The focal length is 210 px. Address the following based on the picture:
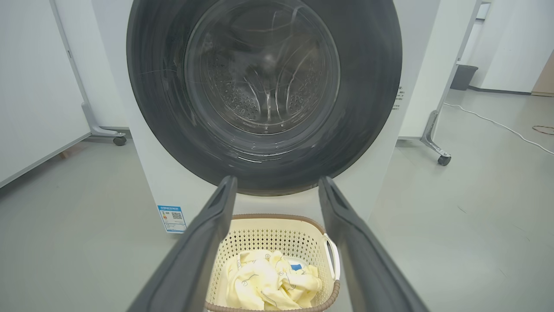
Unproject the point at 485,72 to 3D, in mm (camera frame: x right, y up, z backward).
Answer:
(2664, 997, -2567)

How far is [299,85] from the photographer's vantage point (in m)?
0.448

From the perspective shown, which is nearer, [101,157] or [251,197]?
[251,197]

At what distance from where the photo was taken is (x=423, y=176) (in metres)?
0.976

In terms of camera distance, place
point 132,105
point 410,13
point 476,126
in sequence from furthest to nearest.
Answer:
point 476,126 > point 132,105 > point 410,13

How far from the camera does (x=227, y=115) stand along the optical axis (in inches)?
18.92

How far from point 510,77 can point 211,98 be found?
3.856 meters

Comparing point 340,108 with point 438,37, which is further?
point 438,37

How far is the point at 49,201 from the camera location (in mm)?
780

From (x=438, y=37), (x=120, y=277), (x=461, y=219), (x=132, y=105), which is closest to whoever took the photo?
(x=132, y=105)

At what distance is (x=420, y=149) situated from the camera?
3.927 feet

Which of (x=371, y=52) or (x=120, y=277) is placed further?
(x=120, y=277)

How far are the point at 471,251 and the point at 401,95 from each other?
1.943 feet

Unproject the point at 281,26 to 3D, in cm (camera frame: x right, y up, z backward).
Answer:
(1.0, 22.4, -38.0)

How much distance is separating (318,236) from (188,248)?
19.82 inches

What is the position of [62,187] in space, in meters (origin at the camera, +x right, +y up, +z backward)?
(-0.896, -0.156, -0.856)

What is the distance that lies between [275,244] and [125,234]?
0.483 meters

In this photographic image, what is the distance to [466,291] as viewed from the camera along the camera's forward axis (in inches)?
20.50

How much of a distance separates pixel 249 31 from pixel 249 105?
149 millimetres

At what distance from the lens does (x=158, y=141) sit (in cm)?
47.3

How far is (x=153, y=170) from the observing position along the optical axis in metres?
0.513

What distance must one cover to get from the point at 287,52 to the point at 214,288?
1.683 feet

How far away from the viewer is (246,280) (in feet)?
1.390
